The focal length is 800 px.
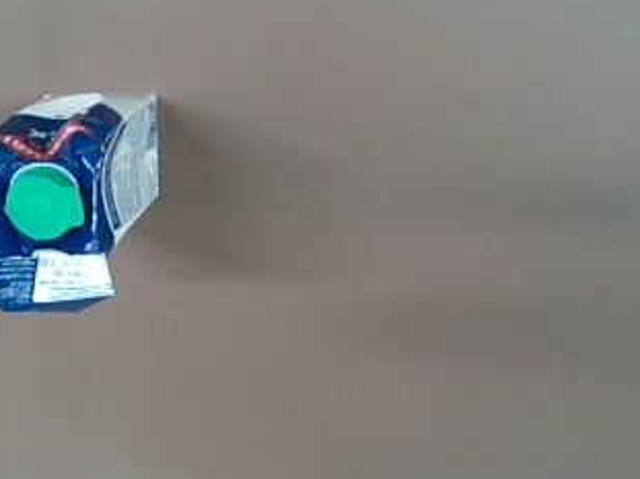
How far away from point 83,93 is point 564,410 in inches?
16.40

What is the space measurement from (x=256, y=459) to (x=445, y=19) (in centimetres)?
34.5

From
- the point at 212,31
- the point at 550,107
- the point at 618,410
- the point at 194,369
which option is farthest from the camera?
the point at 618,410

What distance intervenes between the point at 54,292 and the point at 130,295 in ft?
0.684

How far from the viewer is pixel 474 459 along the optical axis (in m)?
0.618

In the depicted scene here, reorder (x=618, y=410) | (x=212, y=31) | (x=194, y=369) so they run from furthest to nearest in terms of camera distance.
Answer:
(x=618, y=410) > (x=194, y=369) > (x=212, y=31)

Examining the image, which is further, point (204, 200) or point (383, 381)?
point (383, 381)

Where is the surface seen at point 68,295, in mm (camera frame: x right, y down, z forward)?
(-113, 25, 351)

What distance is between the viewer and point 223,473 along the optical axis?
1.985 ft

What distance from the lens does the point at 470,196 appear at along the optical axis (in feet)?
1.825

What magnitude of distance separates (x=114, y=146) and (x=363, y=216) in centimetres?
20.6

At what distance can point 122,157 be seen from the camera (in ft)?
1.390

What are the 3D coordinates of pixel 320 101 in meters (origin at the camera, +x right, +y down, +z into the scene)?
(-0.001, -0.092, 0.529)

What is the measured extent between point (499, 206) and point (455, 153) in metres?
0.050

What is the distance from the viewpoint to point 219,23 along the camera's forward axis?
50.8 cm

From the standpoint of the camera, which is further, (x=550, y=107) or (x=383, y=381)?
(x=383, y=381)

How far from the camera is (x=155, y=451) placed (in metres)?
0.595

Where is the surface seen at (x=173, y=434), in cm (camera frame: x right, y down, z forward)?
(-11.0, 14.6, 59.2)

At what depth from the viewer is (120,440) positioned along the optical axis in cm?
59.0

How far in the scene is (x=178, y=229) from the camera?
0.546 metres

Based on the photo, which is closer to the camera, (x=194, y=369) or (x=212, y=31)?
(x=212, y=31)

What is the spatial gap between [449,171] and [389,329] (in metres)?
0.121

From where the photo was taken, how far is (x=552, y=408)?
61.0 cm
